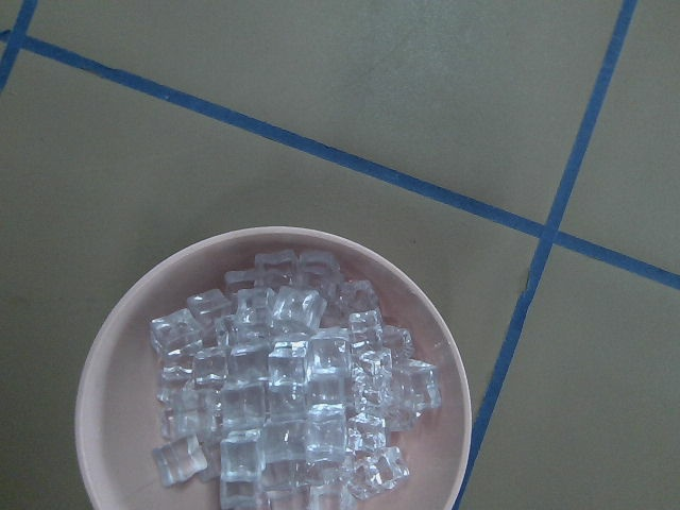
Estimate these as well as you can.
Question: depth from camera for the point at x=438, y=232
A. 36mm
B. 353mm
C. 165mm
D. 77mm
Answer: B. 353mm

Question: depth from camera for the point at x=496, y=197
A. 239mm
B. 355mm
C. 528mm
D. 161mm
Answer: B. 355mm

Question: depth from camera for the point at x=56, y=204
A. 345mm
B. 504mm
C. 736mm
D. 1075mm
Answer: A. 345mm

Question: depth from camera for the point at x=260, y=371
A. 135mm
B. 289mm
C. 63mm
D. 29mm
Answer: B. 289mm

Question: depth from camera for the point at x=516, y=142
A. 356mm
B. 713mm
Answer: A. 356mm

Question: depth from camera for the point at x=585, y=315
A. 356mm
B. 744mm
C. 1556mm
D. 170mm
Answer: A. 356mm

